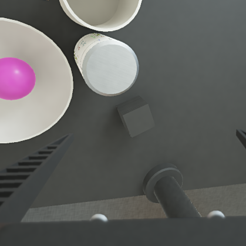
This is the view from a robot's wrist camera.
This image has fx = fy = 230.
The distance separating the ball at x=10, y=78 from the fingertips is 221 mm.
